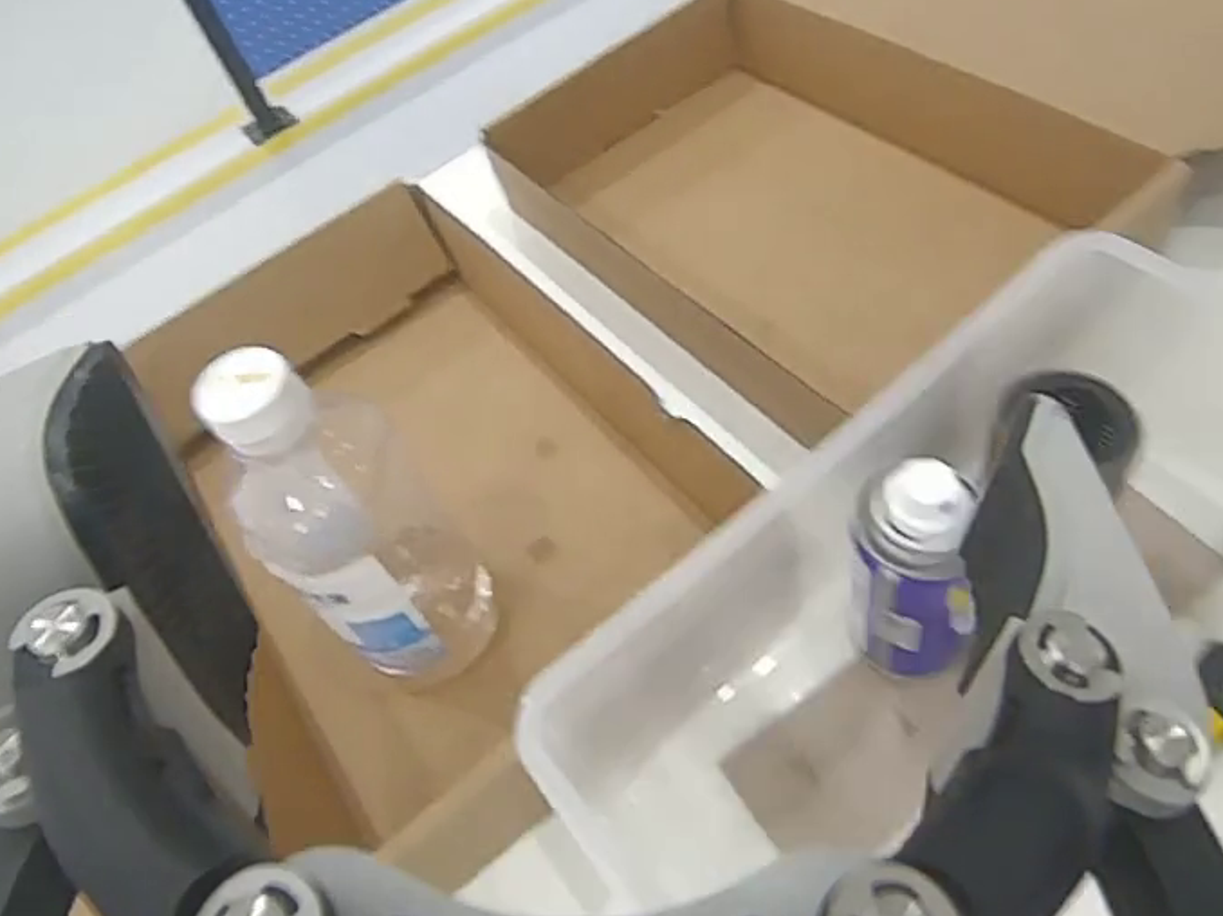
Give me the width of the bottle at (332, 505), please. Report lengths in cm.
Probably around 6.0 cm.
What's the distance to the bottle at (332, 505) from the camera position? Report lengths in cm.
28.7 cm, roughly.
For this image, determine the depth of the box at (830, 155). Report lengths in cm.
I'd say 54.4 cm.
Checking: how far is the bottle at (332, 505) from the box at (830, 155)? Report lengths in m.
That's roughly 0.394 m.
